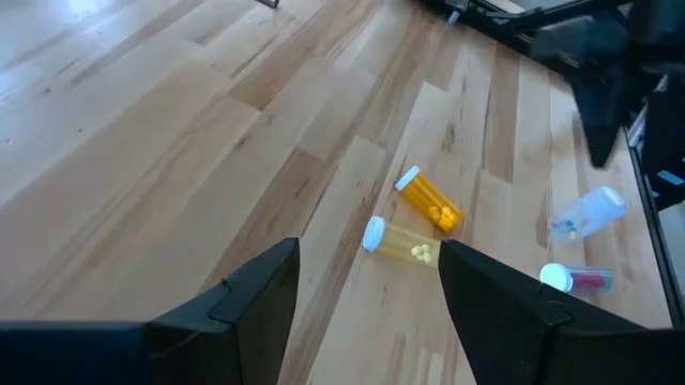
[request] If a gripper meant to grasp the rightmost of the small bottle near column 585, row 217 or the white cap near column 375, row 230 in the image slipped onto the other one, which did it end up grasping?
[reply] The white cap.
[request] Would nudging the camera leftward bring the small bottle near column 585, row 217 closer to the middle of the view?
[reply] No.
